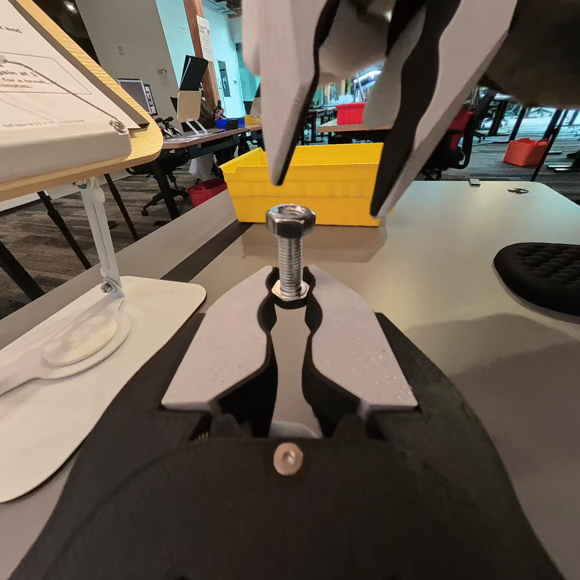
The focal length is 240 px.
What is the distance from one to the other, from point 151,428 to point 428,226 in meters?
0.471

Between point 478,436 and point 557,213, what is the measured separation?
58.2 centimetres

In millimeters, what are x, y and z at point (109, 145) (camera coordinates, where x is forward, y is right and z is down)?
(196, -145, -116)

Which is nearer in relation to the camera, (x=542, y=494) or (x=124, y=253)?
(x=542, y=494)

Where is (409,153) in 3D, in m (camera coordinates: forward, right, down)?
(0.076, 0.037, -0.043)

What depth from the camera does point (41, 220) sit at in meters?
2.898

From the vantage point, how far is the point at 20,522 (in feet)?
0.468

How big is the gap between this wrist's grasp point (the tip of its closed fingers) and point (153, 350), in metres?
0.175

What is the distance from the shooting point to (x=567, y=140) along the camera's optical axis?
389.6 centimetres

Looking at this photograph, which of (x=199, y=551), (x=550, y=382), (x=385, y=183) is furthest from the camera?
(x=550, y=382)

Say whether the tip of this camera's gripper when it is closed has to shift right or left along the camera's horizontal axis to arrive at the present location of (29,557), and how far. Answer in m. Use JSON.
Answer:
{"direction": "left", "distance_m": 0.044}

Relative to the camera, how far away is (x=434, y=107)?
7.4cm

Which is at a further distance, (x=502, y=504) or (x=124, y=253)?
(x=124, y=253)

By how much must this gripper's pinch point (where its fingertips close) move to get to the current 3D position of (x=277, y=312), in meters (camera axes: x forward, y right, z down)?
(0.127, -0.015, 0.036)

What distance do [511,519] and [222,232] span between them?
0.469m

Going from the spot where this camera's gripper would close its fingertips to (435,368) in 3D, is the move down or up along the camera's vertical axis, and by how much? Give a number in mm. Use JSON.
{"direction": "down", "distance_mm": 34}

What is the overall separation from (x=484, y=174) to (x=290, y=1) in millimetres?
4255

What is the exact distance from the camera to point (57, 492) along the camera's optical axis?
153mm

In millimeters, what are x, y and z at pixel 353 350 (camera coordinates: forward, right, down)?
(78, 20, 19)

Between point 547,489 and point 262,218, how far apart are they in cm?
45.4

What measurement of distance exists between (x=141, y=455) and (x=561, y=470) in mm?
226

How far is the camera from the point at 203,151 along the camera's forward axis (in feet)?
7.242

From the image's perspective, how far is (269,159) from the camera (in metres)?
0.077

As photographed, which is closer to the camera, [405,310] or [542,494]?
[542,494]

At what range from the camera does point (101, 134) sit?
184 mm

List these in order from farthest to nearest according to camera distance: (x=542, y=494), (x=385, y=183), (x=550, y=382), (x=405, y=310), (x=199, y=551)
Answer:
(x=405, y=310), (x=550, y=382), (x=542, y=494), (x=385, y=183), (x=199, y=551)

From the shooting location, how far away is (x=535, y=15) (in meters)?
0.140
